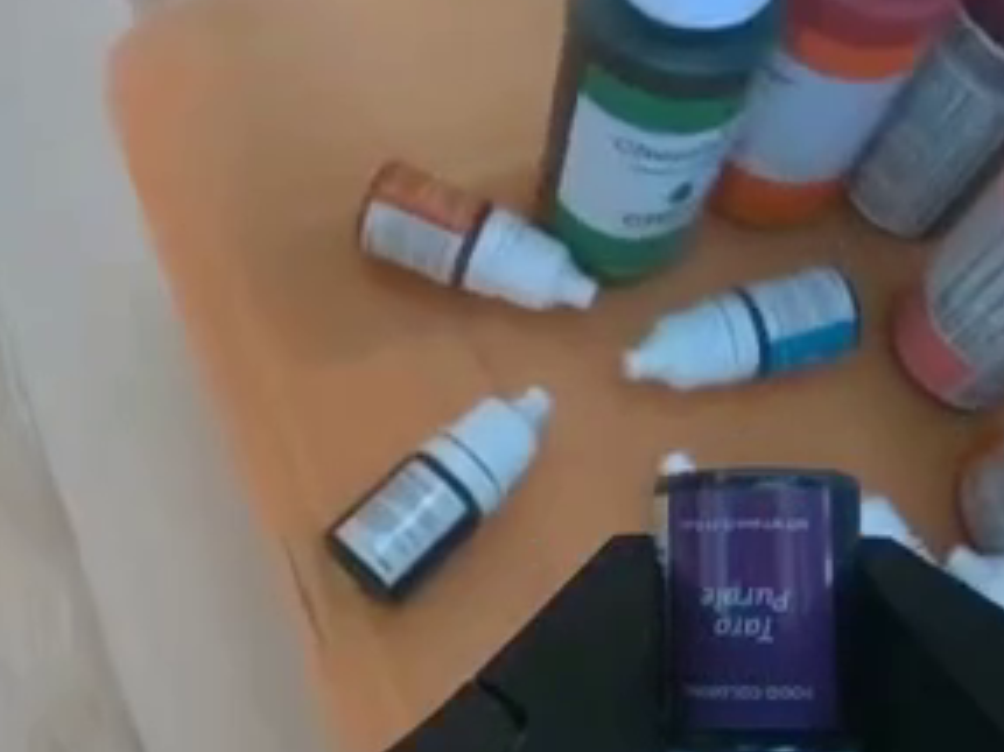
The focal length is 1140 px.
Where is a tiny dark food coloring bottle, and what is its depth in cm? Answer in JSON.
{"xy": [449, 484], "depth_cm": 20.3}
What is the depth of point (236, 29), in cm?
17.7
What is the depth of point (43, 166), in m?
0.232
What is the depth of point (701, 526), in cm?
9.6
